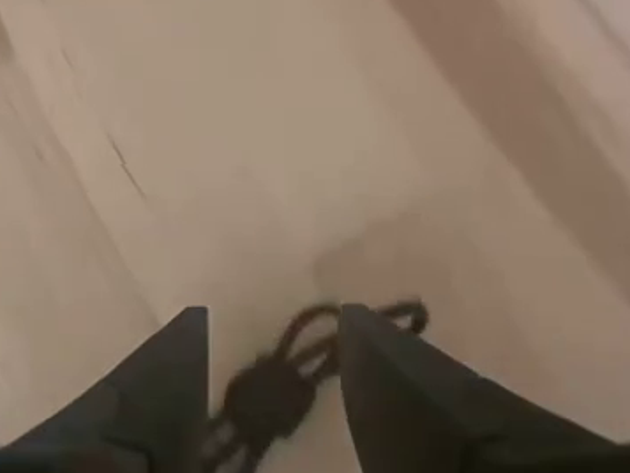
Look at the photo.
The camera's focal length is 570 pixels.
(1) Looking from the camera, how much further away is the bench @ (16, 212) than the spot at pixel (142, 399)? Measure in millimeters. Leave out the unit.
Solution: 99
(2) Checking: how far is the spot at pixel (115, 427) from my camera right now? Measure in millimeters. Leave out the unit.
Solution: 58
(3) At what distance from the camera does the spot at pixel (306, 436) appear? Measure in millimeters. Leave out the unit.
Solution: 164
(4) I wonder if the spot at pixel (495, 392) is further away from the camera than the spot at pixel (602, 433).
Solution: Nope
